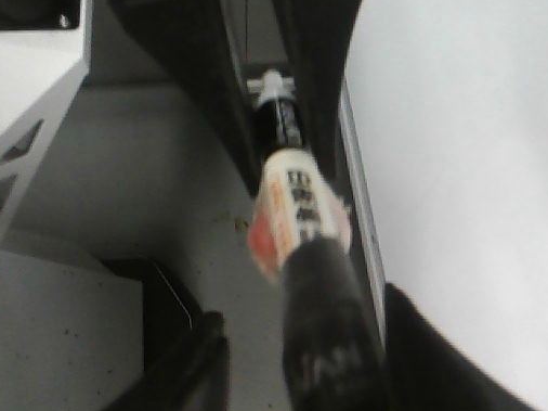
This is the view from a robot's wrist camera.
What distance separates pixel <250, 302> from the camera (cm)? Roughly is fine. Use a full sentence.
=> From the lens, pixel <250, 302> is about 104 cm away.
Is pixel <466, 159> more than 100 cm from where the picture was taken? Answer yes or no.
=> no
Distance of pixel <451, 43> from the lens (cm)? Roughly is fine. Use a full sentence.
=> The camera's distance to pixel <451, 43> comes out to 42 cm.
Of pixel <57, 74> and pixel <4, 329>, which is a longer way from the camera? Use a full sentence.
=> Between pixel <57, 74> and pixel <4, 329>, the greater distance from the camera belongs to pixel <4, 329>.
